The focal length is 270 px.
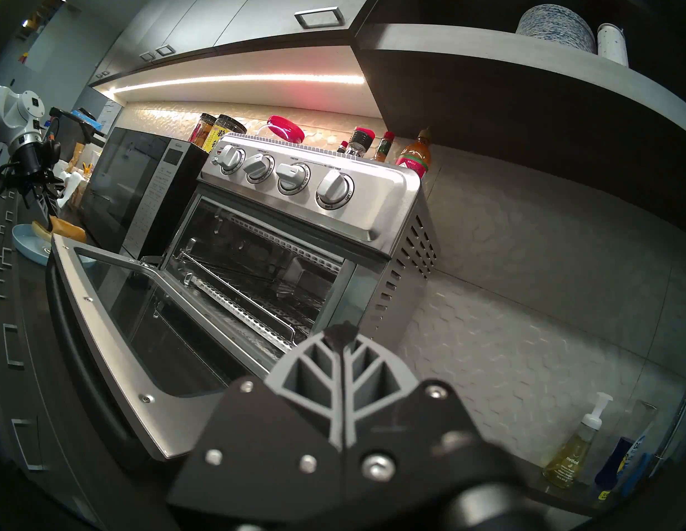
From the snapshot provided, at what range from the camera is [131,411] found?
0.145 m

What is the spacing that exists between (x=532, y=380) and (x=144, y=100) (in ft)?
7.848

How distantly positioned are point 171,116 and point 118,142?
921 millimetres

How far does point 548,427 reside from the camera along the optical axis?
47.9 cm

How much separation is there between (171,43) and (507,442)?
5.114ft

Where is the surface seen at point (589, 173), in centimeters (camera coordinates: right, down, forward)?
(52.7, -19.3, 48.5)

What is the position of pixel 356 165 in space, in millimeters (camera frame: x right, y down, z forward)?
(17, -124, 330)

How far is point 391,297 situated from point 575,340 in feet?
1.485

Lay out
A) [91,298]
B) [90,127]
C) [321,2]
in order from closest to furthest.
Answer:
[91,298], [321,2], [90,127]

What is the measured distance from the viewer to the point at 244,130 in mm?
811

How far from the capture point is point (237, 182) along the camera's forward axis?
0.408 m

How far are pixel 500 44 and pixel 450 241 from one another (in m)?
0.409

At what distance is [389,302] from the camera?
369 mm

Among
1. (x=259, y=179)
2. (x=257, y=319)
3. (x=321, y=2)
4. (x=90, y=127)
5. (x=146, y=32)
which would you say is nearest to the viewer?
(x=259, y=179)

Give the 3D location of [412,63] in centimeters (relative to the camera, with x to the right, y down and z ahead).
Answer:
(13.2, -37.7, 45.7)

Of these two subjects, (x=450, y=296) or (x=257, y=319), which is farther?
(x=450, y=296)

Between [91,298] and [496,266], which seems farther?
[496,266]

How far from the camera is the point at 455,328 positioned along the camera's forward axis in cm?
60.0

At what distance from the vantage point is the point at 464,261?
617mm

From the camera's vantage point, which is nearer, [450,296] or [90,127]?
[450,296]

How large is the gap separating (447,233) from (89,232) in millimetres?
939

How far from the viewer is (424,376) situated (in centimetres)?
60.5

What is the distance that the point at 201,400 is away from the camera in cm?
19.1
